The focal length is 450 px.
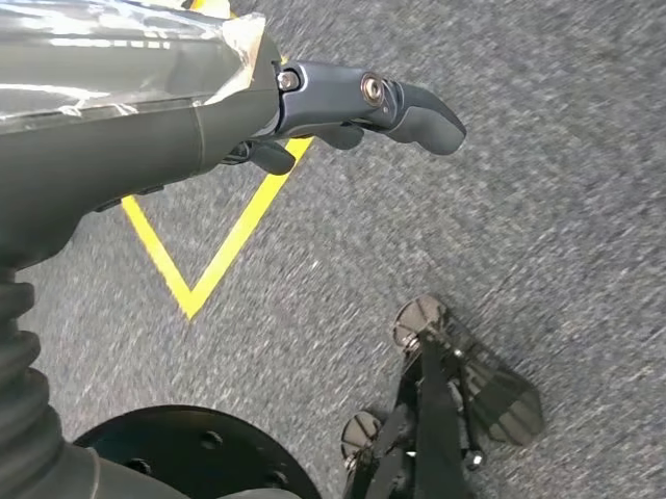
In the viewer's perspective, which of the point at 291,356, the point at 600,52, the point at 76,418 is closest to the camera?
the point at 600,52

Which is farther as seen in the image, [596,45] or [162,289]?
[162,289]

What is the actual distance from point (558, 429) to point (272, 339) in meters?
0.336

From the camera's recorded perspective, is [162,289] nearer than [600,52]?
No

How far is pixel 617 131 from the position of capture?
1.260 ft

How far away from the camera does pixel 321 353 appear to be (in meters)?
0.536

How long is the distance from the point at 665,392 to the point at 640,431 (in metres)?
0.040

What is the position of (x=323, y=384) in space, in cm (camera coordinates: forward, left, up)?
(53.3, 1.1, -16.0)

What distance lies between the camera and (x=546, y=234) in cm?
41.2

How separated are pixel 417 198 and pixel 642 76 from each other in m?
0.224

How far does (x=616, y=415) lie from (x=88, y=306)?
2.549 feet

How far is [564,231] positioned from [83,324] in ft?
2.502

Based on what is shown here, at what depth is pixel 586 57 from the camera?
399 mm

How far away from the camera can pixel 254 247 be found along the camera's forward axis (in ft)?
1.953

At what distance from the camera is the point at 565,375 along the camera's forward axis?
0.400 meters

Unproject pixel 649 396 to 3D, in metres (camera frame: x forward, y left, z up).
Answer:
(0.365, -0.266, -0.124)

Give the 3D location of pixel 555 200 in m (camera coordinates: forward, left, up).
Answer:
(0.409, -0.205, 0.046)

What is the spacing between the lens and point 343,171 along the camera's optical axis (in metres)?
0.529

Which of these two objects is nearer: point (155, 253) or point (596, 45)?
point (596, 45)

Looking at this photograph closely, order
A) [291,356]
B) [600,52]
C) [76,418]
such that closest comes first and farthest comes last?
[600,52] → [291,356] → [76,418]

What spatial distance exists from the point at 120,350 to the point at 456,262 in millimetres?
563

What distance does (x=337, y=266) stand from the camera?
0.529 meters

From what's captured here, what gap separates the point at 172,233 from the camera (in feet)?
2.225
